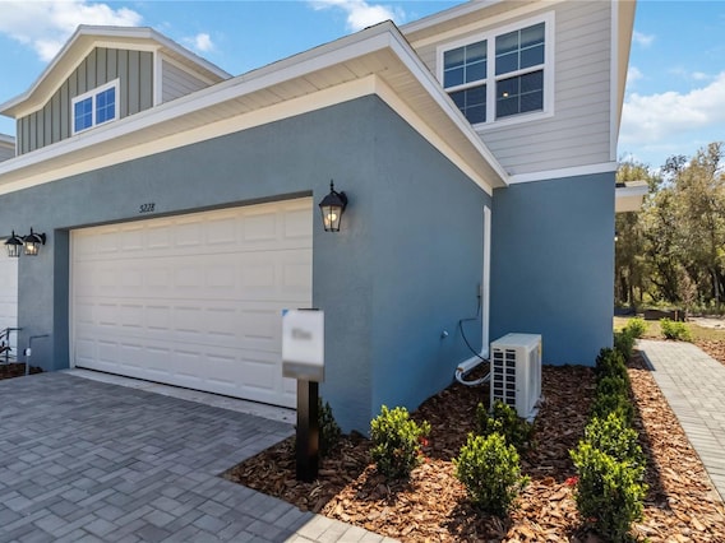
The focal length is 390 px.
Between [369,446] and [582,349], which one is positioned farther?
[582,349]

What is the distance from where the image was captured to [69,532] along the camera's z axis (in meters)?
2.52

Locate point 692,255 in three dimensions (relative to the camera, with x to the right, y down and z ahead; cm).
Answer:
(1688, -81, 1933)

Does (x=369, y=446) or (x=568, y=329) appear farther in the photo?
(x=568, y=329)

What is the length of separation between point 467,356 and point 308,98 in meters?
4.41

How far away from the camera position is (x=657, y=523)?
2.44m

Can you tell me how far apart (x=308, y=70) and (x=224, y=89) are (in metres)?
1.13

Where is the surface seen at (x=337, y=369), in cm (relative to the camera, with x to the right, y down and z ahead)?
(-24, 95, 383)

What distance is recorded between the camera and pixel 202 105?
4448 mm

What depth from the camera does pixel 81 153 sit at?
6012 mm

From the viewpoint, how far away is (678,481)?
2.98 meters

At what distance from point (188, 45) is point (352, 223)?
6.67 metres

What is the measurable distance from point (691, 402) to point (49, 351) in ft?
31.9

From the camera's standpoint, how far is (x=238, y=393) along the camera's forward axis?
5.04m

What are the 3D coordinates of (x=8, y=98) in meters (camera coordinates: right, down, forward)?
(-8.30, -4.06, 9.54)

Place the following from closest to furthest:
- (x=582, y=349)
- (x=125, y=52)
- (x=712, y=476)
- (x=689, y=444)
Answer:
1. (x=712, y=476)
2. (x=689, y=444)
3. (x=582, y=349)
4. (x=125, y=52)

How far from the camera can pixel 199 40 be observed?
8056 mm

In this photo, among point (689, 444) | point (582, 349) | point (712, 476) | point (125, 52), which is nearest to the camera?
point (712, 476)

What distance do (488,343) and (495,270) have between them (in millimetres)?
1381

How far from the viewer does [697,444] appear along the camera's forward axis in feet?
12.2

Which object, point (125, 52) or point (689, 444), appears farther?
point (125, 52)

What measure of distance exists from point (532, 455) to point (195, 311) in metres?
4.39

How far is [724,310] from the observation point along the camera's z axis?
17773mm
